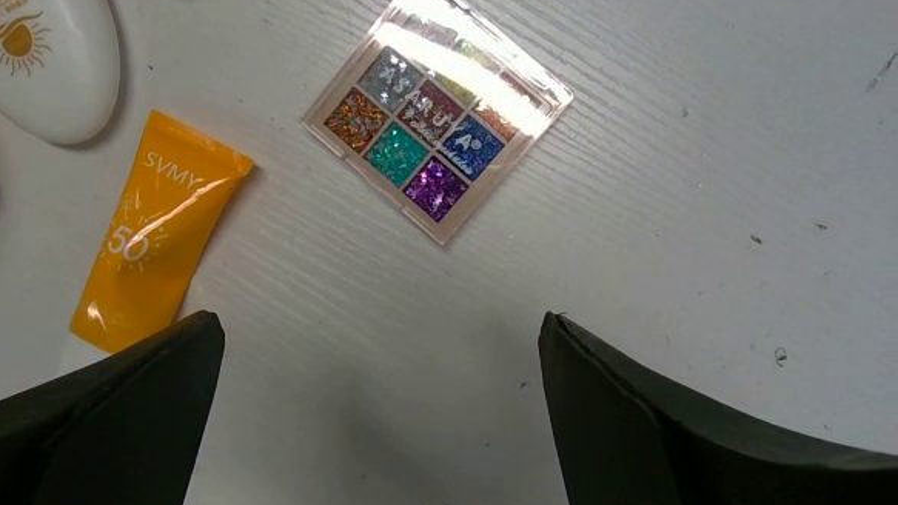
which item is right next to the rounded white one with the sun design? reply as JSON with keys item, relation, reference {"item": "orange tube", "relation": "next to", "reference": "rounded white item with sun design"}
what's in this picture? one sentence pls A glittery multicolour palette, an orange tube and part of a rounded white item lie on a scuffed white surface, with two dark gripper fingers at the bottom.
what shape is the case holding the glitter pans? The case is a flat square.
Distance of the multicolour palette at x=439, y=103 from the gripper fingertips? My estimate: 104 mm.
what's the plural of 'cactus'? The plural of 'cactus' is 'cacti', though 'cactuses' is also accepted.
